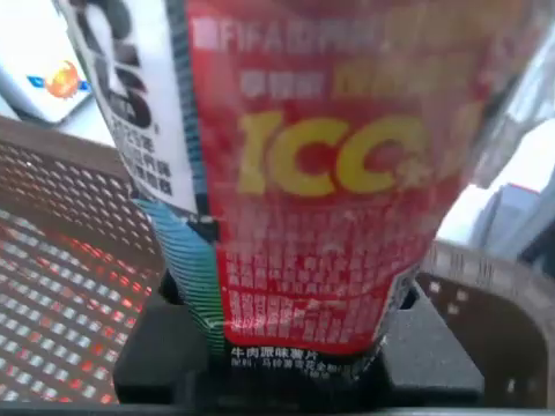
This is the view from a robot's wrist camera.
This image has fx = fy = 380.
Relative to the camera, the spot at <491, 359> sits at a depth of 0.179 m.
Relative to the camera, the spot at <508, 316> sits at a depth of 0.167 m.
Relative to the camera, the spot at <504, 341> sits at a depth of 0.171 m.
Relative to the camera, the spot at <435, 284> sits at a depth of 0.174 m.
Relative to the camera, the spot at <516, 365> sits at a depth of 0.166 m.
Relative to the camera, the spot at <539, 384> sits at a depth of 0.149 m.
